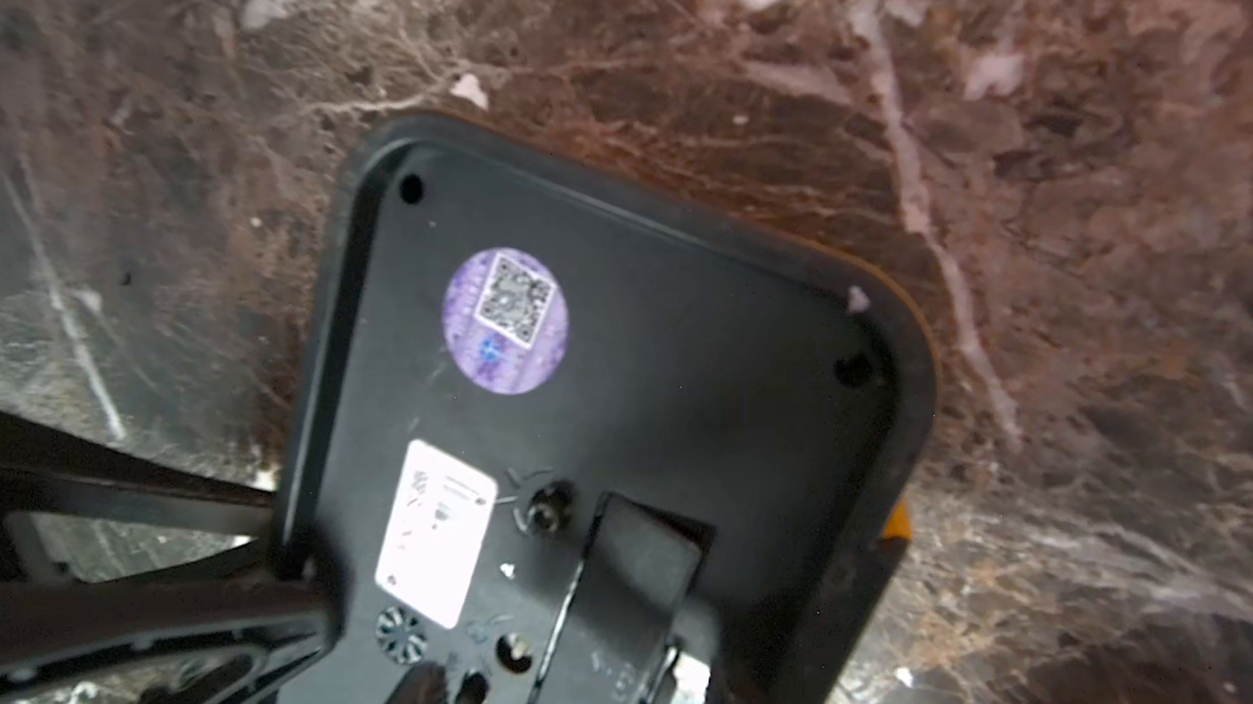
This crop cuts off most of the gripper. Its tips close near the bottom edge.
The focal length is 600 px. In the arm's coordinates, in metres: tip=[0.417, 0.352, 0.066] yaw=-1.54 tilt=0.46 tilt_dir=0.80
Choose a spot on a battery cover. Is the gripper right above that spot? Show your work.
Battery cover: pixel (612, 629)
Going straight down, the gripper lands at: (596, 642)
Gap right in the image ≈ 0.003 m
Gap up in the image ≈ 0.003 m
Image right, in the arm's axes = (cos(yaw), sin(yaw)) = (cos(-1.54), sin(-1.54)) = (0.031, -1.000)
Image up, in the arm's axes = (-sin(yaw), cos(yaw)) = (1.000, 0.031)
Move = gap right · image right + gap up · image up = 0.003 · (0.031, -1.000) + 0.003 · (1.000, 0.031) = (0.003, -0.003) m
Goal = tip + move = (0.417, 0.352) + (0.003, -0.003) = (0.420, 0.349) m
Length of the move = √(0.003² + (-0.003)²) = 0.004 m
Lined up (within 0.02 m)? 0.004 < 0.02, so yes
